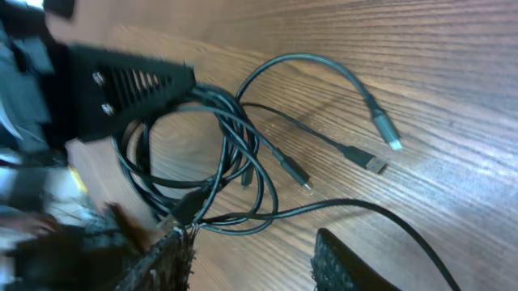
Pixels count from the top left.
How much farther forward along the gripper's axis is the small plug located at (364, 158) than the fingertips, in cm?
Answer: 15.5 cm
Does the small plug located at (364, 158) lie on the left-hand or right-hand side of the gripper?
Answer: right
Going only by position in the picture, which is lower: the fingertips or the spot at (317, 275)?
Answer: the spot at (317, 275)
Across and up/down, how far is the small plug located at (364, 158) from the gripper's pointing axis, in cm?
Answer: 10.4 cm to the right; 4.8 cm down
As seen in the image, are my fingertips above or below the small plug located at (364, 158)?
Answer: below
